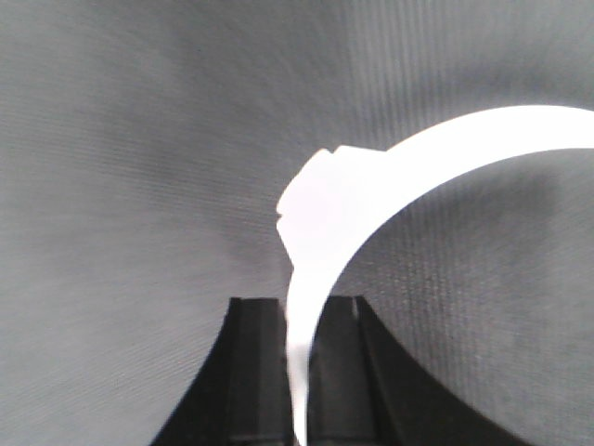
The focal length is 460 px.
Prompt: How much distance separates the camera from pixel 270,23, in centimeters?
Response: Roughly 13.5 cm from the viewpoint.

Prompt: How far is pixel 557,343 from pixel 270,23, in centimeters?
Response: I get 13.8 cm.

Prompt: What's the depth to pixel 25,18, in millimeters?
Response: Depth: 143 mm.

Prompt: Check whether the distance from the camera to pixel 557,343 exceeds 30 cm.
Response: No

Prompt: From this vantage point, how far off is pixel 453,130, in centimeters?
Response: That's 12.4 cm.

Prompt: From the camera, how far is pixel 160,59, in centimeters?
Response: 14.2 cm or so.

